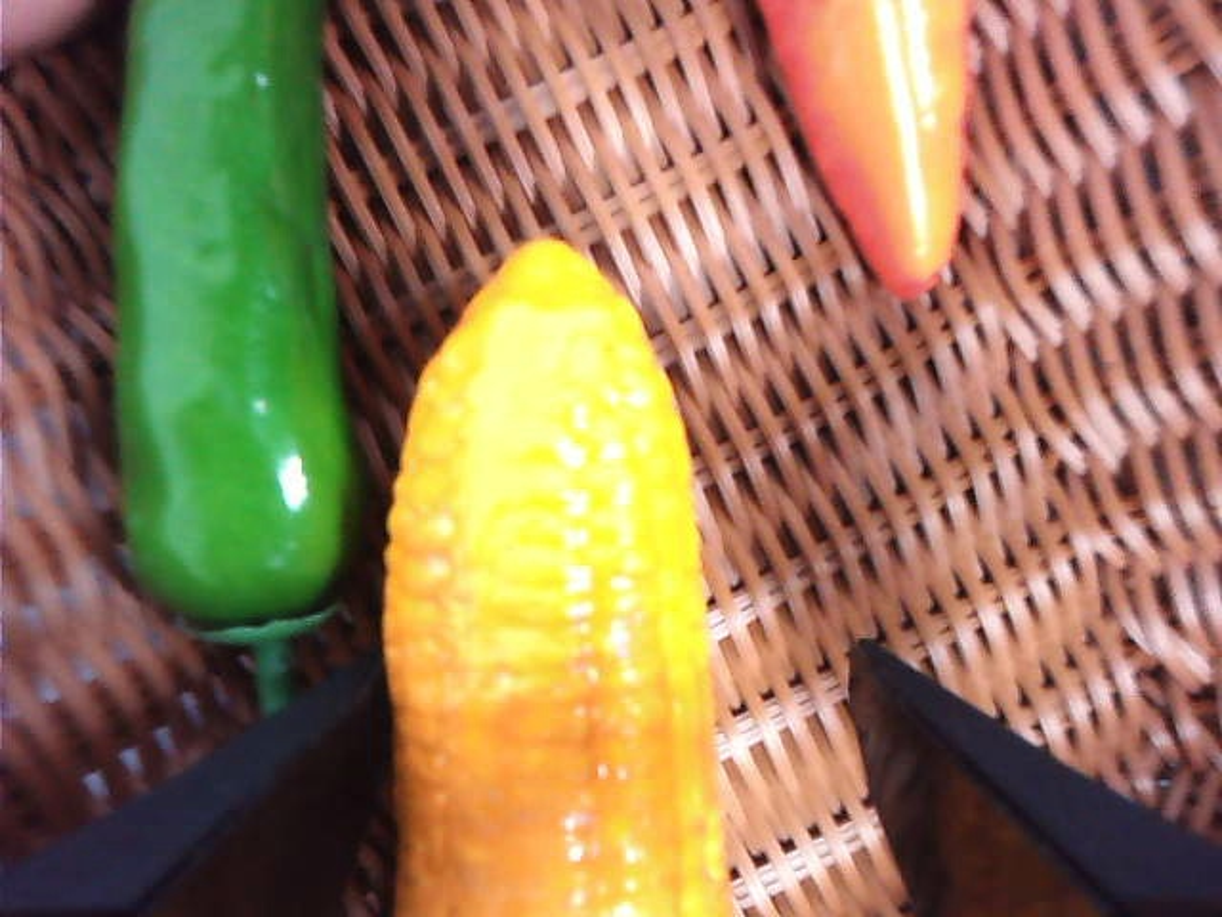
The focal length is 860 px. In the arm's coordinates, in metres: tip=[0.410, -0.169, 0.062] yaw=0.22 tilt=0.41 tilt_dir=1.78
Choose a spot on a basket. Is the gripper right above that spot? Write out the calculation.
Basket: pixel (860, 478)
Going straight down, the gripper lands at: (632, 668)
Offset right in the image ≈ 0.039 m
Offset up in the image ≈ 0.027 m
Image right, in the arm's axes = (cos(yaw), sin(yaw)) = (cos(0.22), sin(0.22)) = (0.976, 0.218)
Image up, in the arm's axes = (-sin(yaw), cos(yaw)) = (-0.218, 0.976)
Move = offset right × image right + offset up × image up = 0.039 × (0.976, 0.218) + 0.027 × (-0.218, 0.976) = (0.032, 0.035) m
Target = tip + move = (0.410, -0.169) + (0.032, 0.035) = (0.442, -0.134) m
Distance to move = √(0.032² + 0.035²) = 0.047 m
Lined up (within 0.02 m)? 0.047 ≥ 0.02, so no
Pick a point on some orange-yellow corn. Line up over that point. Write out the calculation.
Orange-yellow corn: pixel (554, 631)
Going straight down, the gripper lands at: (632, 668)
Offset right in the image ≈ -0.008 m
Offset up in the image ≈ 0.010 m
Image right, in the arm's axes = (cos(yaw), sin(yaw)) = (cos(0.22), sin(0.22)) = (0.976, 0.218)
Image up, in the arm's axes = (-sin(yaw), cos(yaw)) = (-0.218, 0.976)
Move = offset right × image right + offset up × image up = -0.008 × (0.976, 0.218) + 0.010 × (-0.218, 0.976) = (-0.010, 0.008) m
Target = tip + move = (0.410, -0.169) + (-0.010, 0.008) = (0.400, -0.161) m
Distance to move = √((-0.010)² + 0.008²) = 0.013 m
Lined up before moving (within 0.02 m)? 0.013 < 0.02, so yes
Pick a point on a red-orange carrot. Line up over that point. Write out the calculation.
Red-orange carrot: pixel (883, 115)
Going straight down, the gripper lands at: (632, 668)
Offset right in the image ≈ 0.036 m
Offset up in the image ≈ 0.079 m
Image right, in the arm's axes = (cos(yaw), sin(yaw)) = (cos(0.22), sin(0.22)) = (0.976, 0.218)
Image up, in the arm's axes = (-sin(yaw), cos(yaw)) = (-0.218, 0.976)
Move = offset right × image right + offset up × image up = 0.036 × (0.976, 0.218) + 0.079 × (-0.218, 0.976) = (0.018, 0.085) m
Target = tip + move = (0.410, -0.169) + (0.018, 0.085) = (0.428, -0.084) m
Distance to move = √(0.018² + 0.085²) = 0.087 m
Lined up before moving (within 0.02 m)? 0.087 ≥ 0.02, so no
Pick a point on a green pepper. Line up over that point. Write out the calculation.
Green pepper: pixel (220, 325)
Going straight down, the gripper lands at: (632, 668)
Offset right in the image ≈ -0.053 m
Offset up in the image ≈ 0.047 m
Image right, in the arm's axes = (cos(yaw), sin(yaw)) = (cos(0.22), sin(0.22)) = (0.976, 0.218)
Image up, in the arm's axes = (-sin(yaw), cos(yaw)) = (-0.218, 0.976)
Move = offset right × image right + offset up × image up = -0.053 × (0.976, 0.218) + 0.047 × (-0.218, 0.976) = (-0.062, 0.034) m
Target = tip + move = (0.410, -0.169) + (-0.062, 0.034) = (0.348, -0.135) m
Distance to move = √((-0.062)² + 0.034²) = 0.071 m
Lined up before moving (within 0.02 m)? 0.071 ≥ 0.02, so no
